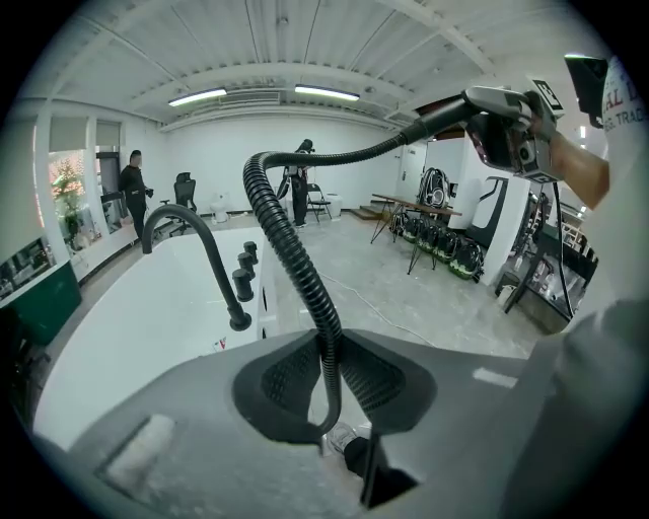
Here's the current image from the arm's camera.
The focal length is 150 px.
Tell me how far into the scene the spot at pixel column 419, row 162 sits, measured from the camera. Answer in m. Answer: 4.11
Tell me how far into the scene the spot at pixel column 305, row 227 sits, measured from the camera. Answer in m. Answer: 2.86
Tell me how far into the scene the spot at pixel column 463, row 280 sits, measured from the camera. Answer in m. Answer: 1.49
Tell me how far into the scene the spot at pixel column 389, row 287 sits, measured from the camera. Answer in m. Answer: 1.38
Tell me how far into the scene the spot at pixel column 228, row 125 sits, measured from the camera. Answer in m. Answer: 2.58
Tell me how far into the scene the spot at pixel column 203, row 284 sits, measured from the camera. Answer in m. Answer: 0.86
